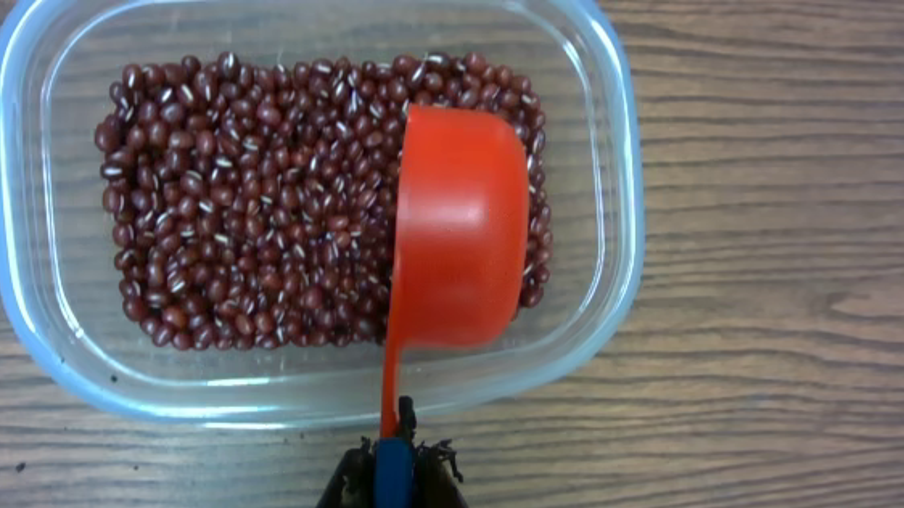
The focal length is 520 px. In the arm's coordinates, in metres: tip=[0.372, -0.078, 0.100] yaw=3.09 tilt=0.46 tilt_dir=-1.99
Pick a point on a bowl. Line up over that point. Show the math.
Bowl: pixel (66, 42)
Where the gripper would land: (360, 379)
Offset right in the picture ≈ -0.104 m
Offset up in the picture ≈ 0.122 m
Picture right, in the arm's axes = (cos(yaw), sin(yaw)) = (cos(3.09), sin(3.09)) = (-0.999, 0.052)
Picture up, in the arm's axes = (-sin(yaw), cos(yaw)) = (-0.052, -0.999)
Move = offset right · picture right + offset up · picture up = -0.104 · (-0.999, 0.052) + 0.122 · (-0.052, -0.999) = (0.098, -0.127) m
Target = tip + move = (0.372, -0.078) + (0.098, -0.127) = (0.470, -0.205) m
Distance to move = √(0.098² + (-0.127)²) = 0.160 m
Lined up already (within 0.02 m)? 0.160 ≥ 0.02, so no
